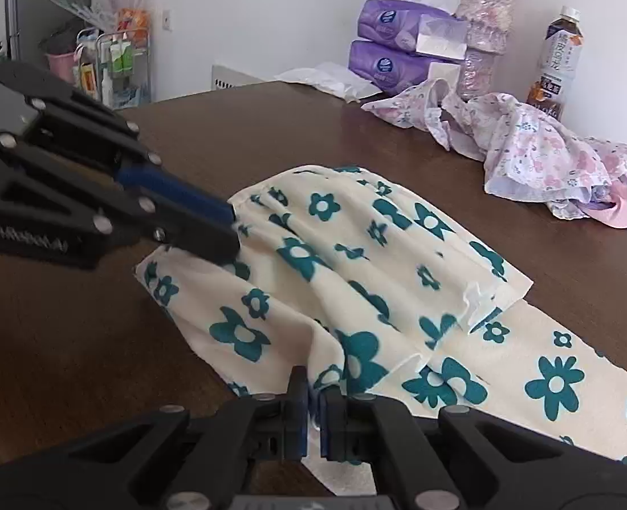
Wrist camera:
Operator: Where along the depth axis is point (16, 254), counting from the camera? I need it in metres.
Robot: approximately 0.114 metres
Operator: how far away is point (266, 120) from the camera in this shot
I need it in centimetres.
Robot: approximately 44.5 centimetres
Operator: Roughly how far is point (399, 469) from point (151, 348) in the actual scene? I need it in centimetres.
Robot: approximately 15.4 centimetres
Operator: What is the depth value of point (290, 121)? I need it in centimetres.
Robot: approximately 44.9 centimetres
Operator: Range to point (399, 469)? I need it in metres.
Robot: approximately 0.063 metres
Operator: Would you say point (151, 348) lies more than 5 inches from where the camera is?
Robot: yes
